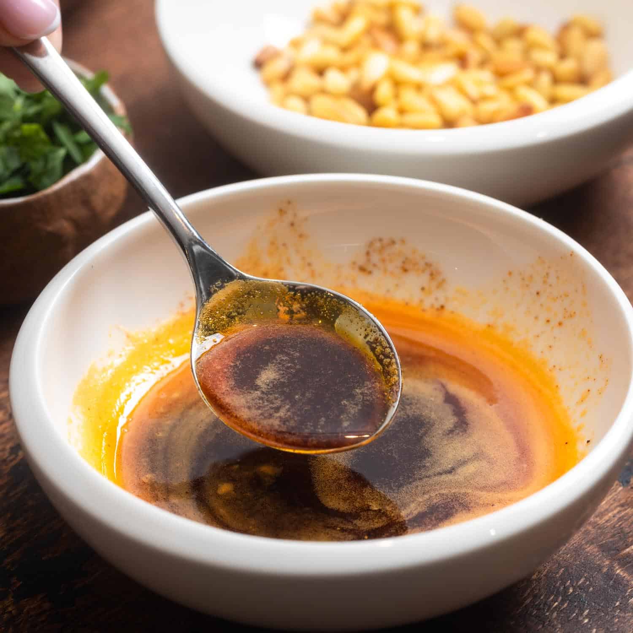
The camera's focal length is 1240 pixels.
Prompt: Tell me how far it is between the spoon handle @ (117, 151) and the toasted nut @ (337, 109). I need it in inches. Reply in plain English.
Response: They're about 2.8 inches apart.

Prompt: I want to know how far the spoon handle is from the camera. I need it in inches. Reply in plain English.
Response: Estimated at 8.0 inches.

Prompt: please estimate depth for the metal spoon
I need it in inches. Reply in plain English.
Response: Estimated at 8.1 inches.

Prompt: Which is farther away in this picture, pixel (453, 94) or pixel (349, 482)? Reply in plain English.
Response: That's pixel (453, 94).

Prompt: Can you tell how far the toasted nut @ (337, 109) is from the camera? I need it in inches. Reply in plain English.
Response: The depth is 10.3 inches.

